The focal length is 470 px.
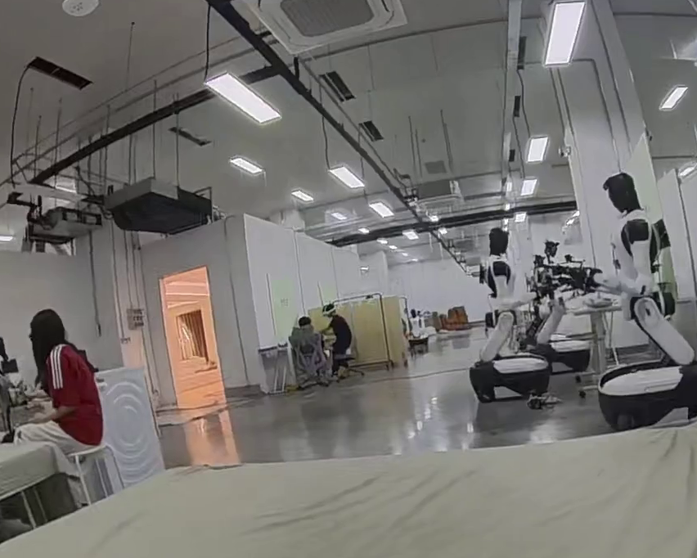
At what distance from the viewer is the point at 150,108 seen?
7167mm

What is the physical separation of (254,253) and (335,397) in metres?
3.108

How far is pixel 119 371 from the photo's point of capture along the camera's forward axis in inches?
113.35

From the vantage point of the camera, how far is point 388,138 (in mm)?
9166

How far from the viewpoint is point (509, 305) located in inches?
151.66

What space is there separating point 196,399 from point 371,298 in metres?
3.621

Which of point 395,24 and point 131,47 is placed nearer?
point 395,24

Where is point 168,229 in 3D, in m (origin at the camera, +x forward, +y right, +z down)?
(8.055, -3.206, -0.958)

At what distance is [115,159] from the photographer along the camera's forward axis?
25.694 ft

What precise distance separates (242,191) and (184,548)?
9235mm

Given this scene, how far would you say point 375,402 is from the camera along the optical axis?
17.545ft

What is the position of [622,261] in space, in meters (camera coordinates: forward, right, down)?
(2.467, 1.622, -0.161)

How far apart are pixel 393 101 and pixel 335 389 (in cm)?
521.1

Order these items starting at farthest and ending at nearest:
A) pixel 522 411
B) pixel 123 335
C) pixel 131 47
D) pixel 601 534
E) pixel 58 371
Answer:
1. pixel 123 335
2. pixel 131 47
3. pixel 522 411
4. pixel 58 371
5. pixel 601 534

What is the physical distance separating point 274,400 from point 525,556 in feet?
22.193

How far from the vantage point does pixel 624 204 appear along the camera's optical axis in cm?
244.4

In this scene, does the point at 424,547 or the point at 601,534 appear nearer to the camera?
the point at 601,534

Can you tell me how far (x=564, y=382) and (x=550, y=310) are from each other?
110.7 cm

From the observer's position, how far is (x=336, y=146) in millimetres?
8540

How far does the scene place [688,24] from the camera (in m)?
5.609

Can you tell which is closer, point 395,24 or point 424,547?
point 424,547

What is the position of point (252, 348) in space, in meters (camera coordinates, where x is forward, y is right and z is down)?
(7.777, -1.644, 1.133)

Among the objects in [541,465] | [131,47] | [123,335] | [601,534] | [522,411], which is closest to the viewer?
[601,534]
